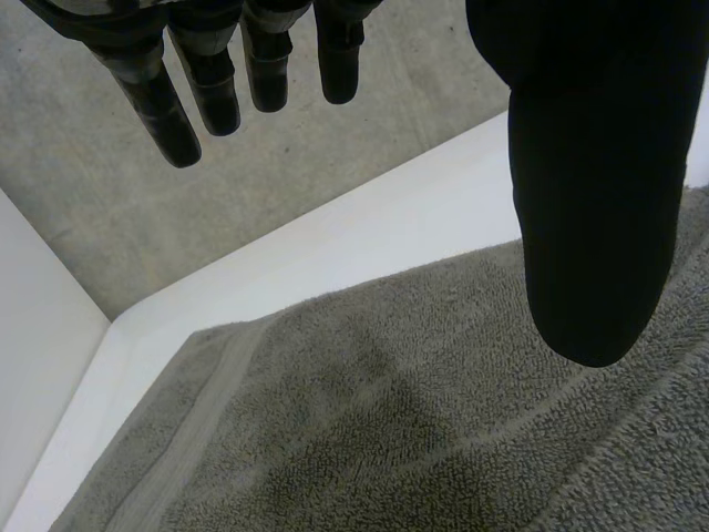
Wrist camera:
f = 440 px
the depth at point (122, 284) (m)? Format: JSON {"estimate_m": 0.651}
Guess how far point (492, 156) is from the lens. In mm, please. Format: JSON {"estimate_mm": 556}
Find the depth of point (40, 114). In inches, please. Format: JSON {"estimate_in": 21.8}
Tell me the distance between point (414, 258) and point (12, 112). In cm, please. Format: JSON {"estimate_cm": 54.1}
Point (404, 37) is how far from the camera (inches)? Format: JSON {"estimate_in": 25.4}
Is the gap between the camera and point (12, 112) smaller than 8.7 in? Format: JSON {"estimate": false}
